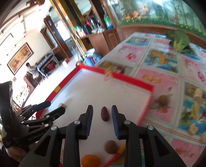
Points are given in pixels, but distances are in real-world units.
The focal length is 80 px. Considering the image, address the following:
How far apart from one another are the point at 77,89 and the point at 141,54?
0.879 feet

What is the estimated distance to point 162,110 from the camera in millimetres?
121

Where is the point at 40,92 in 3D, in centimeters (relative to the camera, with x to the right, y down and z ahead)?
(-231.5, 21.0, 231.0)

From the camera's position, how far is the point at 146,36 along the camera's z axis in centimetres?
37.1

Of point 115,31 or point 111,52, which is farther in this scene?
point 115,31

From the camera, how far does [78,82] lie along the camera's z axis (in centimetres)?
26.0

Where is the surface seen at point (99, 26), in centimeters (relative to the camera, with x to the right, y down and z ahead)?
(-6.0, -120.9, 124.0)

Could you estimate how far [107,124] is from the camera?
0.14 metres

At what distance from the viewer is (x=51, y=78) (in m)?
2.65

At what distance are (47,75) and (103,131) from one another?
156.19 inches

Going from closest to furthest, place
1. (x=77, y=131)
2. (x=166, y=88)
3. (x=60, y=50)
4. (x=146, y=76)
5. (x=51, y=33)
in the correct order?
(x=77, y=131) → (x=166, y=88) → (x=146, y=76) → (x=51, y=33) → (x=60, y=50)

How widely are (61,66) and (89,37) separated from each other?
227.5cm

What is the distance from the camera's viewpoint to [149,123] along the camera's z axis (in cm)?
11.9

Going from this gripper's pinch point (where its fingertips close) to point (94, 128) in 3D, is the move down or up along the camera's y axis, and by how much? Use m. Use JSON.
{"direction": "down", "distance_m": 0.049}

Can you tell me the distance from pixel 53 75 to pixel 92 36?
2296 millimetres

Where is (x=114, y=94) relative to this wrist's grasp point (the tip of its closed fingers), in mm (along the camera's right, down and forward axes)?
(28, -19, 55)

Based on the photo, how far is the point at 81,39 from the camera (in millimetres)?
1653

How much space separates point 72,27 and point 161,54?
202.4cm

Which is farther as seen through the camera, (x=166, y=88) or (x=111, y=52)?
(x=111, y=52)

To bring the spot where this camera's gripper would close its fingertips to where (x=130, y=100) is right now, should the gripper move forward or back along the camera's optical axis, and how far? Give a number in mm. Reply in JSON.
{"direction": "forward", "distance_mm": 31}

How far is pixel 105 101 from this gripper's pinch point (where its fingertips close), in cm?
5.2

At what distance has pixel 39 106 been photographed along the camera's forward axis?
6.25 inches

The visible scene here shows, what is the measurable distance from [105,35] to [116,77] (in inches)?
50.79

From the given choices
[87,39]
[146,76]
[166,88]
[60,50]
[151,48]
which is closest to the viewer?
[166,88]

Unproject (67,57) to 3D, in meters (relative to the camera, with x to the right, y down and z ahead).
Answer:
(-1.590, -1.356, 3.198)

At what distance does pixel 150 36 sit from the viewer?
0.35 m

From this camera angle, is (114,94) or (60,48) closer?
(114,94)
